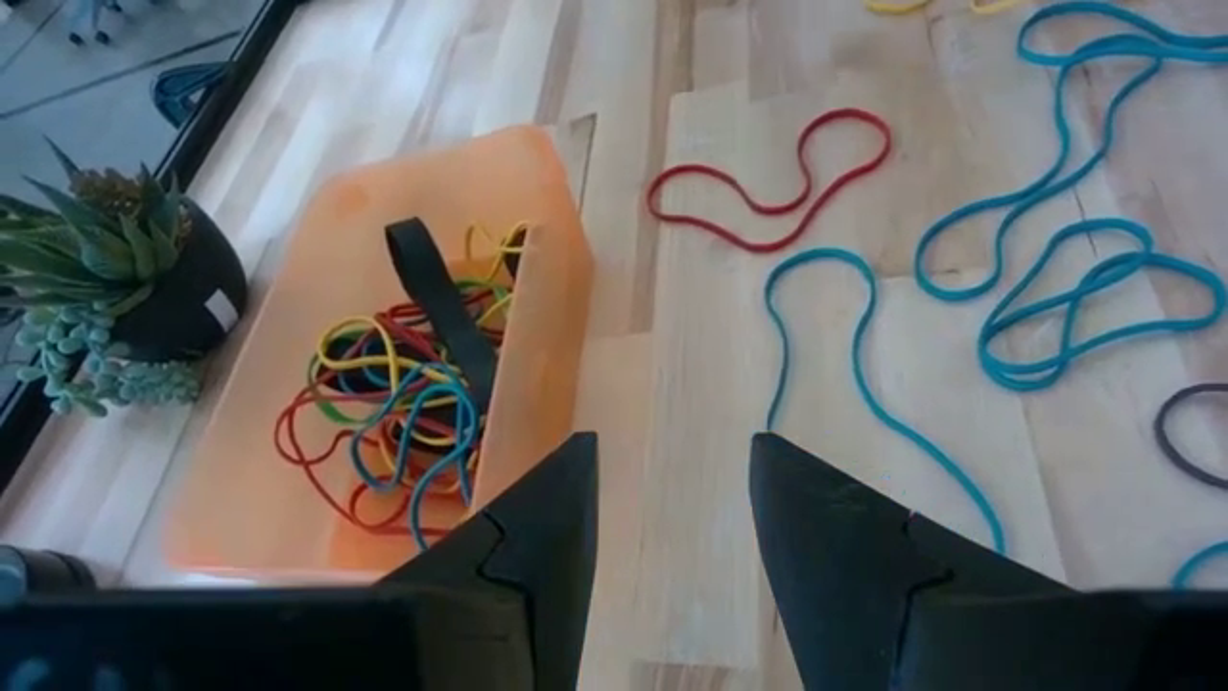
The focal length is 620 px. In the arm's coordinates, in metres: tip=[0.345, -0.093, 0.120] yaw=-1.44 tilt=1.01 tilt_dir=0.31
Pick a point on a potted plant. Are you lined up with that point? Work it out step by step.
Potted plant: at (121, 269)
Spot straight below the gripper: (749, 616)
Error right in the picture ~ -0.278 m
Error up in the picture ~ 0.161 m
Picture right, in the arm's axes = (cos(yaw), sin(yaw)) = (cos(-1.44), sin(-1.44)) = (0.130, -0.991)
Picture up, in the arm's axes = (-sin(yaw), cos(yaw)) = (0.991, 0.130)
Move = error right * picture right + error up * picture up = -0.278 * (0.130, -0.991) + 0.161 * (0.991, 0.130) = (0.123, 0.296) m
Target = tip + move = (0.345, -0.093) + (0.123, 0.296) = (0.468, 0.203) m
Length of the move = sqrt(0.123**2 + 0.296**2) = 0.321 m
Lined up (within 0.02 m)? 0.321 >= 0.02, so no
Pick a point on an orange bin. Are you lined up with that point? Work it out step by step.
Orange bin: at (254, 526)
Spot straight below the gripper: (749, 616)
Error right in the picture ~ -0.192 m
Error up in the picture ~ 0.040 m
Picture right, in the arm's axes = (cos(yaw), sin(yaw)) = (cos(-1.44), sin(-1.44)) = (0.130, -0.991)
Picture up, in the arm's axes = (-sin(yaw), cos(yaw)) = (0.991, 0.130)
Move = error right * picture right + error up * picture up = -0.192 * (0.130, -0.991) + 0.040 * (0.991, 0.130) = (0.015, 0.195) m
Target = tip + move = (0.345, -0.093) + (0.015, 0.195) = (0.360, 0.102) m
Length of the move = sqrt(0.015**2 + 0.195**2) = 0.196 m
Lined up (within 0.02 m)? 0.196 >= 0.02, so no
